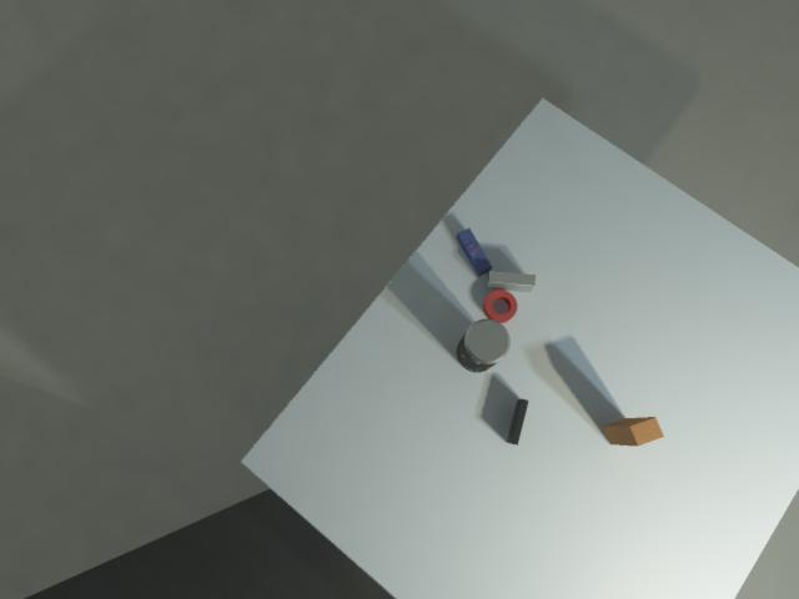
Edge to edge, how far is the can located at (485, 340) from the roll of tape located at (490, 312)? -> 2.7 centimeters
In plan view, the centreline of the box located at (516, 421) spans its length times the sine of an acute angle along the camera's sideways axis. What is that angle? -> 18 deg
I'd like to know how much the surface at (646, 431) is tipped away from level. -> 0 deg
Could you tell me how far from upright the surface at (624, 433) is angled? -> 0 deg
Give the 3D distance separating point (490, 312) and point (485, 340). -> 12.4 centimeters
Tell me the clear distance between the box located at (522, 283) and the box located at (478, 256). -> 0.7 centimeters
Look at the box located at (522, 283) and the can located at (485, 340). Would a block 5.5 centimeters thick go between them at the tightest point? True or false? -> True
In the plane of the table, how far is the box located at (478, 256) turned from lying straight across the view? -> 63 deg
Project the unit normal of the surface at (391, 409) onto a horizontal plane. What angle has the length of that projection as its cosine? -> 90 deg
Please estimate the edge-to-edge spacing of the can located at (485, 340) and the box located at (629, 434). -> 19.7 centimeters
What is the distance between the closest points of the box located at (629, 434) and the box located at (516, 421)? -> 13.0 centimeters
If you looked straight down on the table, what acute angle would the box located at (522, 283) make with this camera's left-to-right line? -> 5 deg
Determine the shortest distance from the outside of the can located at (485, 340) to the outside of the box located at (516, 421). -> 6.6 centimeters
